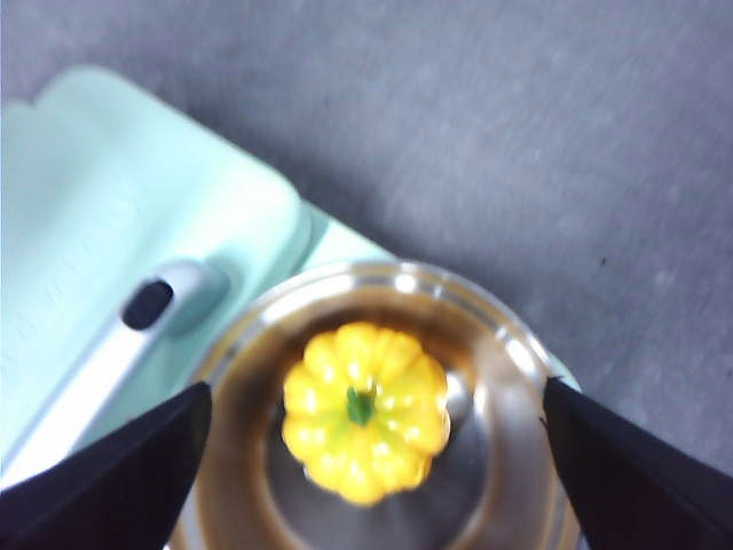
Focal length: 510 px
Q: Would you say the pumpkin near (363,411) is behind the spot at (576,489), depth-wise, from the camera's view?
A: yep
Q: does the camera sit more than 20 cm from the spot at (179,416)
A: nope
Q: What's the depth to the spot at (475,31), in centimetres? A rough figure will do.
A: In camera coordinates, the spot at (475,31) has a depth of 40 cm.
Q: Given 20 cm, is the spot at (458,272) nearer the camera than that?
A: nope
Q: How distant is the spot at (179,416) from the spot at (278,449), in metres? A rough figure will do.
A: The distance separating the spot at (278,449) and the spot at (179,416) is roughly 0.17 m.
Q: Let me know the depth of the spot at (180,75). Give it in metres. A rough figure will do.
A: The estimated depth of the spot at (180,75) from the camera is 0.39 m.
